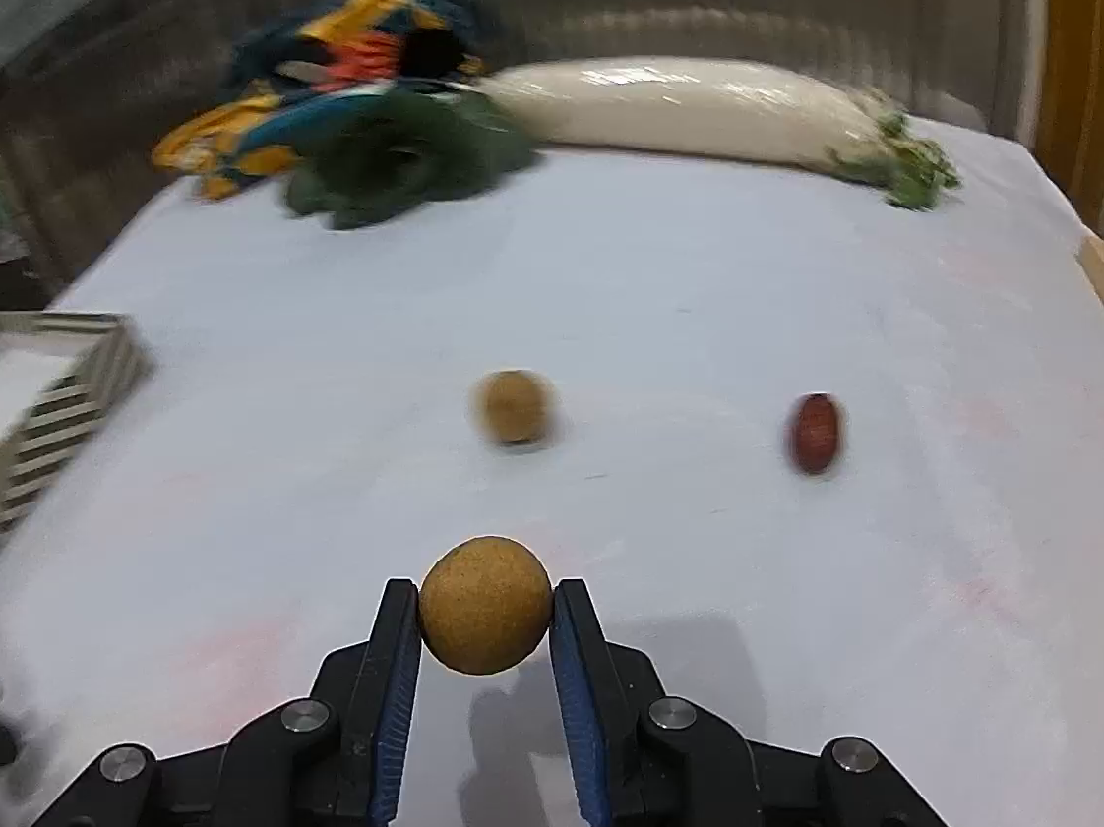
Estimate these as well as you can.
<question>Give the depth of the red jujube located at (814, 431) relative to the camera. Answer in mm.</question>
<answer>About 171 mm</answer>
<question>Would you mind estimating how wide the loose longan located at (516, 404) is (mm)?</question>
<answer>About 25 mm</answer>
<question>Depth reading at the loose longan located at (516, 404) (mm)?</question>
<answer>About 197 mm</answer>
